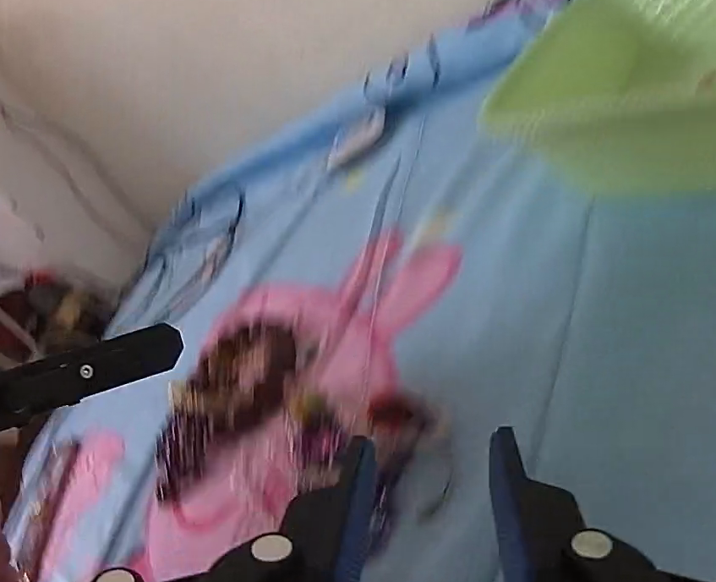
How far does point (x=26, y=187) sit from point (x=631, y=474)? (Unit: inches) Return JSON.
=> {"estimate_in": 36.0}
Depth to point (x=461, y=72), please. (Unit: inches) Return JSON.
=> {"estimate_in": 15.4}
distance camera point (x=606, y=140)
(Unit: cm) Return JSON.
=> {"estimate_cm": 15.2}
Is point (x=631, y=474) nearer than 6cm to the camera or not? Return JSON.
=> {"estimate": false}
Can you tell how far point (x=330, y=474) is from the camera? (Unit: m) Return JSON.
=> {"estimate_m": 0.194}
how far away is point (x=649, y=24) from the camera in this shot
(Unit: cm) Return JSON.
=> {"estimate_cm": 23.6}
